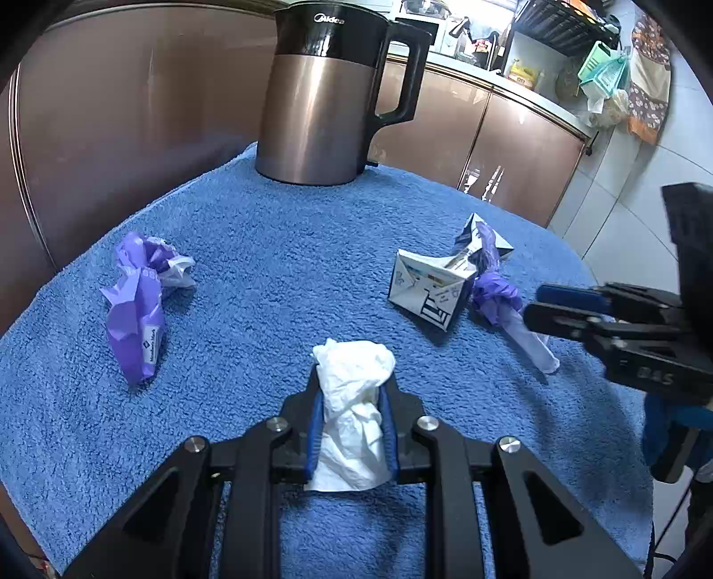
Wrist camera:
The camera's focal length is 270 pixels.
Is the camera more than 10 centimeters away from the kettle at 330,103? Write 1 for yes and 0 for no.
1
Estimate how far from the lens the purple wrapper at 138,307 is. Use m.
~0.109 meters
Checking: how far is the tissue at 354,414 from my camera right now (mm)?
~99 millimeters
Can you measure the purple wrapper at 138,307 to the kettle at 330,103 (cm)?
~28.1 centimeters
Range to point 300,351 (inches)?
~5.9 inches
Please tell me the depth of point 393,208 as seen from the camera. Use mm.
~299 millimeters
